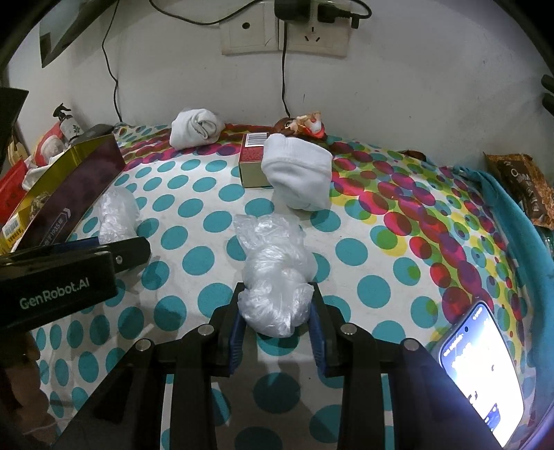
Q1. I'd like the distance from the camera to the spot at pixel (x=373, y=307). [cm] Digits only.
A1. 12.0

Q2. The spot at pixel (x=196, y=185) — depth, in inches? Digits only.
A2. 7.8

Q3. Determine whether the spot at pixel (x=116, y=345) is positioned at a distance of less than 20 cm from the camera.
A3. yes

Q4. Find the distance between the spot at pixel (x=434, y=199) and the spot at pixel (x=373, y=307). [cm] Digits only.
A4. 15.4

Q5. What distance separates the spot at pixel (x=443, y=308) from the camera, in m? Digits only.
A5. 0.112

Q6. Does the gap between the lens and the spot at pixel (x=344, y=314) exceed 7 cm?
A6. yes

